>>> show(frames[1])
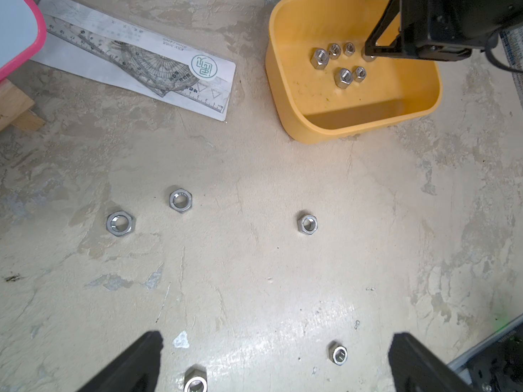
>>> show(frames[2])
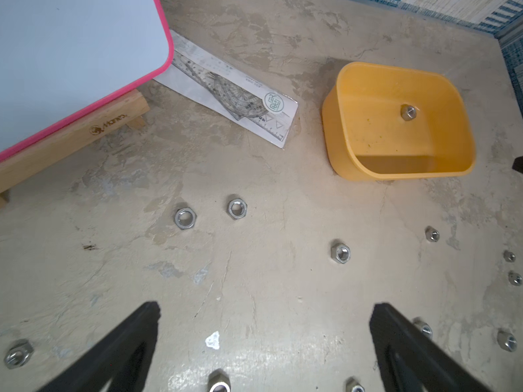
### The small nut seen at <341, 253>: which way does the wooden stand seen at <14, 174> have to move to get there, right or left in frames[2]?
right

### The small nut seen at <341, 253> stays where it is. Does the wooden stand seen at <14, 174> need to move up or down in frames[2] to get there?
down

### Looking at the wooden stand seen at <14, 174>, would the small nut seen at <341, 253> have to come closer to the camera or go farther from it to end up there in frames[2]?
closer

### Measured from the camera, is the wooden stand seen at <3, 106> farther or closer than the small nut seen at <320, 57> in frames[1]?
closer

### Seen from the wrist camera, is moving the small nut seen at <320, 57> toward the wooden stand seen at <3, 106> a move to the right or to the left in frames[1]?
left

